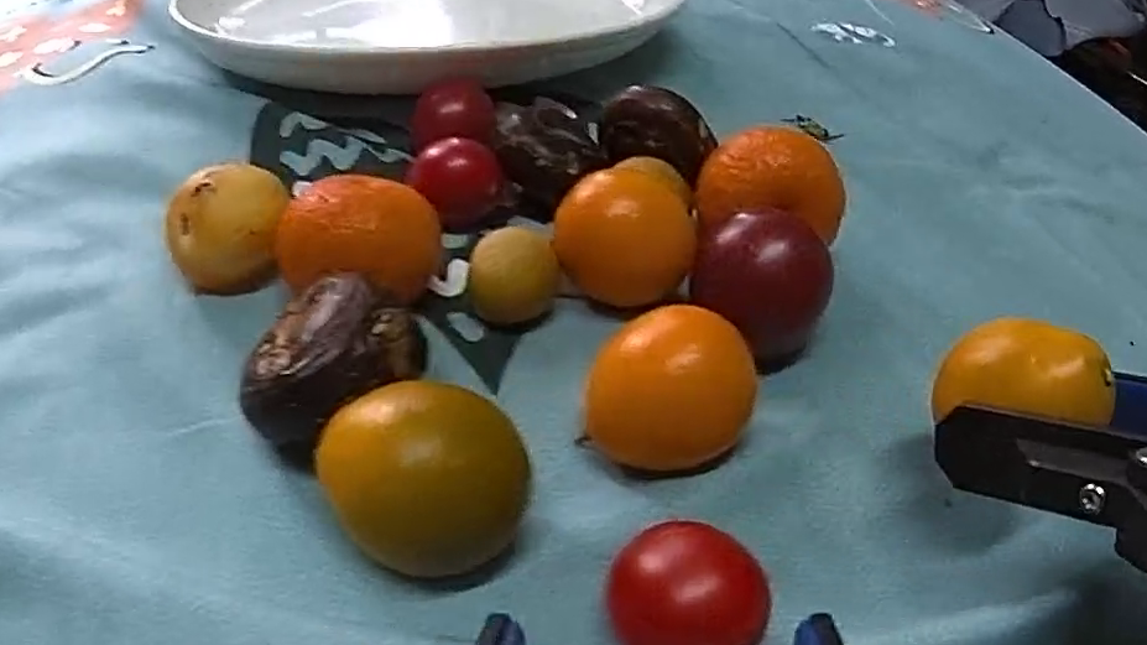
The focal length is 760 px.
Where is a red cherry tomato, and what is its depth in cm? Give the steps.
Position in the image: (687, 593)
Endpoints: (606, 601), (770, 601)
Apparent size = 770 - 606 = 164 px
Real size ~ 3.0 cm
Distance = focal length * real size / apparent size = 760 * 3.0 / 164 = 13.9 cm
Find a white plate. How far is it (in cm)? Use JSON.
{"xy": [391, 1], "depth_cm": 33.5}
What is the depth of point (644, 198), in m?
0.20
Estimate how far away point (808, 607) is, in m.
0.16
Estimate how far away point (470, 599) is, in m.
0.14
